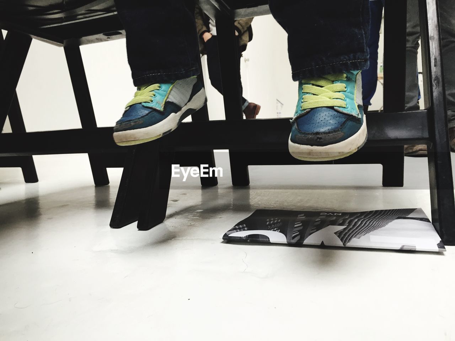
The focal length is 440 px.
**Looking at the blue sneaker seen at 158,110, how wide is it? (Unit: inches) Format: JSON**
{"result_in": 3.1}

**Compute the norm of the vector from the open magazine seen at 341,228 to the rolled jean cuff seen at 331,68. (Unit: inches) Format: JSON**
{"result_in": 9.7}

